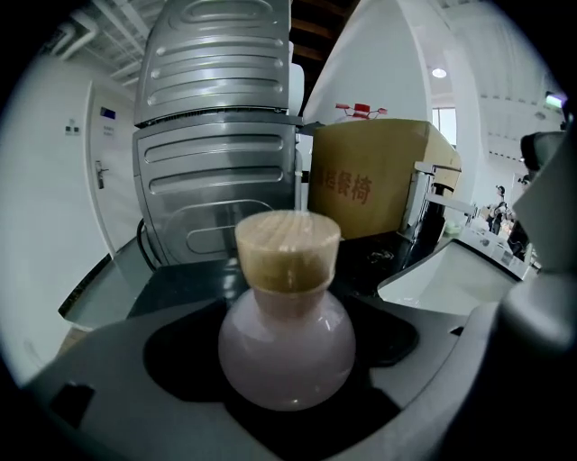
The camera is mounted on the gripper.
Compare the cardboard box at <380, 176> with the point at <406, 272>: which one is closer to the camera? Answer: point at <406, 272>
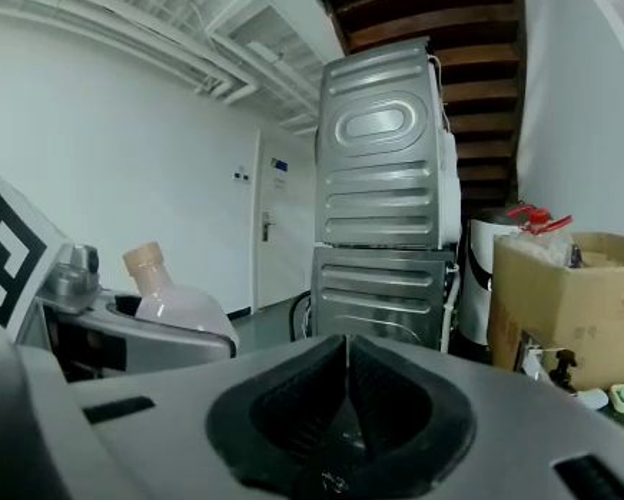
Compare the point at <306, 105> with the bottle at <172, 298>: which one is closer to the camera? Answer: bottle at <172, 298>
